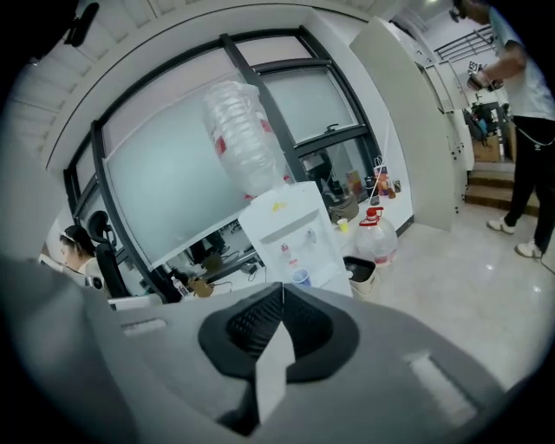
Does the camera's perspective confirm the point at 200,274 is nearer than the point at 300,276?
No

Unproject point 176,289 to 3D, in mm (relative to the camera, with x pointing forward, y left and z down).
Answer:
(957, 973, 653)

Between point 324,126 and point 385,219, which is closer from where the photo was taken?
point 385,219

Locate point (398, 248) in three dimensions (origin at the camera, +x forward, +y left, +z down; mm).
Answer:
(910, -1036, 253)

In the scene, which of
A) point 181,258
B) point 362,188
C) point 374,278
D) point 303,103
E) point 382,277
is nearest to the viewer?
point 374,278

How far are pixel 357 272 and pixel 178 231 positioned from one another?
4.797ft

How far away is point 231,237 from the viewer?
1.133m

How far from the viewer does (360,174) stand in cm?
135.5

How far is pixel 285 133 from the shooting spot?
92.7cm

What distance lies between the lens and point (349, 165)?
51.35 inches

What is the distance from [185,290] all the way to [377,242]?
1598mm

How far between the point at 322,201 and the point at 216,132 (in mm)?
474

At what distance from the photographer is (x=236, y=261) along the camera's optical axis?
111.6 centimetres

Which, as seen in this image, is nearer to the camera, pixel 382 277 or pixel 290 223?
pixel 290 223

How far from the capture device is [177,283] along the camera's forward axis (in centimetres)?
95.1

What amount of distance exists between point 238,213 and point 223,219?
0.144 m

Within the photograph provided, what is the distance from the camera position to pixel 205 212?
100.7 centimetres

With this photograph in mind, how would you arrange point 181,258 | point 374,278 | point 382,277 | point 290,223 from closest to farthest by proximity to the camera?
point 290,223 < point 374,278 < point 382,277 < point 181,258

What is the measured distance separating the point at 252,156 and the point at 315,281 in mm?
554

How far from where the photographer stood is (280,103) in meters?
0.922

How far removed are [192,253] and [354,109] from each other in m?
2.137

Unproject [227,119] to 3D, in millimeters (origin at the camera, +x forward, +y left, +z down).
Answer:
(381, 187, -356)

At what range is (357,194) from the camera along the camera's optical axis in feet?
4.202
